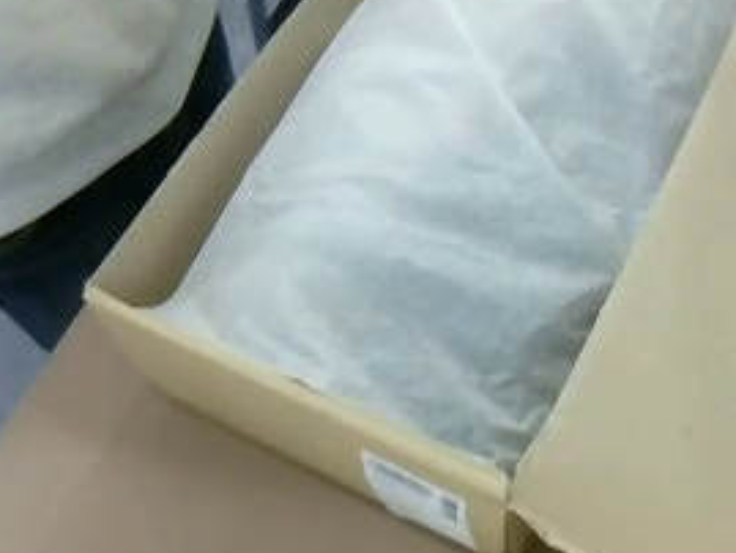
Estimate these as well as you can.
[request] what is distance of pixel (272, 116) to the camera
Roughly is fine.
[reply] From the lens, pixel (272, 116) is about 50 cm away.
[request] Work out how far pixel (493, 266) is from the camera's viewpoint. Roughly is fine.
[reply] The estimated depth of pixel (493, 266) from the camera is 44 cm.
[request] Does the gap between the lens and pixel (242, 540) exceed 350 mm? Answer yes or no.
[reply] Yes
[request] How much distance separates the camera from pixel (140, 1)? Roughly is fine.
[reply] Seen from the camera, pixel (140, 1) lies at a depth of 63 cm.
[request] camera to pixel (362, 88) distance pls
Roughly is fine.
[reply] In camera coordinates, pixel (362, 88) has a depth of 49 cm.
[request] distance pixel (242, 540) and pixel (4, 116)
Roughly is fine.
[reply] Taking depth into account, pixel (242, 540) and pixel (4, 116) are 31 cm apart.
